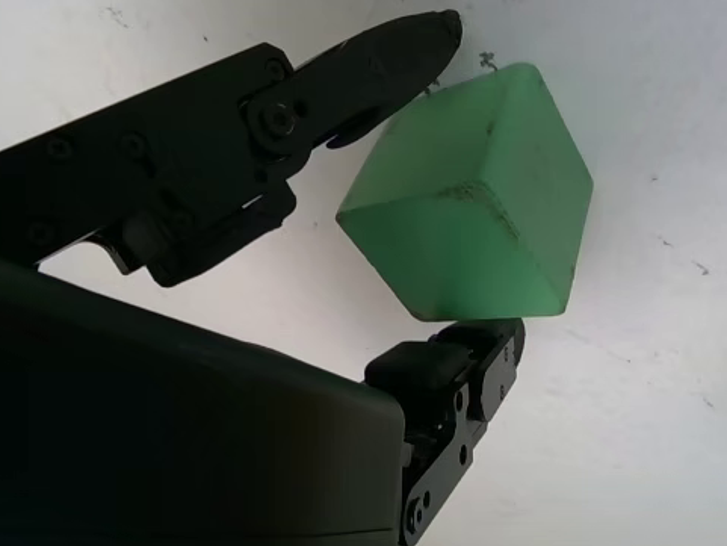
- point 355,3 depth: 0.16 m
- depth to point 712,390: 0.23 m
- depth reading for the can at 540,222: Not in this picture
